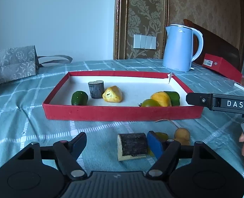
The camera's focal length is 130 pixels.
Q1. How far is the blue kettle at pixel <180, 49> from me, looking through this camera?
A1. 56.7 centimetres

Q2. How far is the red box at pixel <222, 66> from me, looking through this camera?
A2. 62.3 centimetres

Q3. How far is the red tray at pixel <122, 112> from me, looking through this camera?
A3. 22.0 centimetres

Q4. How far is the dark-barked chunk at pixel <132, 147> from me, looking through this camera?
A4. 13.9 centimetres

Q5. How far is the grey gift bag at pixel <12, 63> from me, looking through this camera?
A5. 35.6 centimetres

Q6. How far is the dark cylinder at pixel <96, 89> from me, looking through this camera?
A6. 28.4 centimetres

